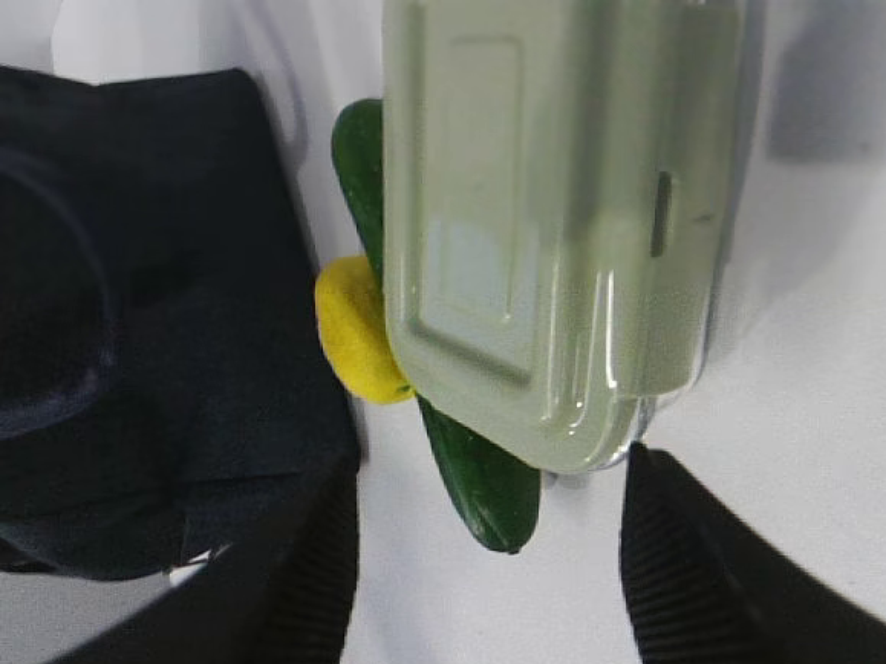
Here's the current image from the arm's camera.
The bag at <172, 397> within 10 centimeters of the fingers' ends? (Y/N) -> N
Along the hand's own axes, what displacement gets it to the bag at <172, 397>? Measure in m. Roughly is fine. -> Shift 0.14 meters to the left, 0.09 meters down and 0.21 meters forward.
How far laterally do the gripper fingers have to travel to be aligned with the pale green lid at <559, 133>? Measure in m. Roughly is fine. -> Looks like 0.02 meters to the right.
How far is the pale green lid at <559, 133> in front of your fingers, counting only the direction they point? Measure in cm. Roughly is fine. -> Close to 7 centimeters.
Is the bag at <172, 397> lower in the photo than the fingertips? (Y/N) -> N.
